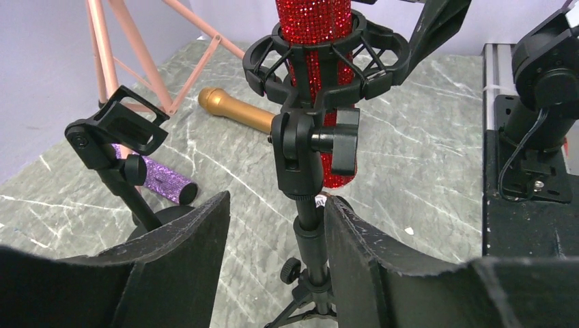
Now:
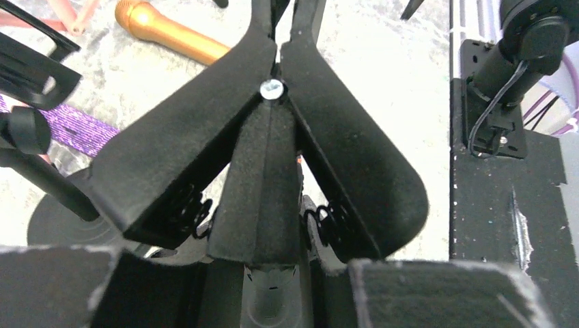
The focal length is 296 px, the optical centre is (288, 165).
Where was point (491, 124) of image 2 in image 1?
[526, 169]
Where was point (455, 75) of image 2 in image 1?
[489, 127]
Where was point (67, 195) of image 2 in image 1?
[150, 222]
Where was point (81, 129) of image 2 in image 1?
[166, 179]
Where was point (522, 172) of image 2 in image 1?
[569, 217]
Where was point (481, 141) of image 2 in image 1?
[516, 187]
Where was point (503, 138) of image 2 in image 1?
[539, 182]
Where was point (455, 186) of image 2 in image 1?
[488, 229]
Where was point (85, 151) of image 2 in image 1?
[166, 195]
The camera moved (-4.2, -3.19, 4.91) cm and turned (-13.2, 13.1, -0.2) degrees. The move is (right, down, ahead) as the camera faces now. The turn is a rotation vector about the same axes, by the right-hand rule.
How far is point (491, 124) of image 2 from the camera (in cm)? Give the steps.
Match in image 1: (526, 169)
Lens distortion: small
With the camera's turn undone = (526, 169) rotated by (13.2, -13.1, 0.2) degrees = (434, 104)
Parallax in x = 434 - 491 = -57 px
Pixels from centre = 434 - 288 = 146 px
Depth = (focal length * move right - pixels from centre * move ahead) / parallax = (296 * (-4.2) - 146 * 4.91) / (-57) = (-1243.2 - 716.86) / (-57) = -1960.06 / (-57) = 34.4 cm
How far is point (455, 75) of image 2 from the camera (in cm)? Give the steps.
Match in image 1: (489, 127)
Lens distortion: small
With the camera's turn undone = (489, 127) rotated by (13.2, -13.1, 0.2) degrees = (410, 64)
Parallax in x = 410 - 455 = -45 px
Pixels from centre = 410 - 288 = 122 px
Depth = (focal length * move right - pixels from centre * move ahead) / parallax = (296 * (-4.2) - 122 * 4.91) / (-45) = (-1243.2 - 599.02) / (-45) = -1842.22 / (-45) = 40.9 cm
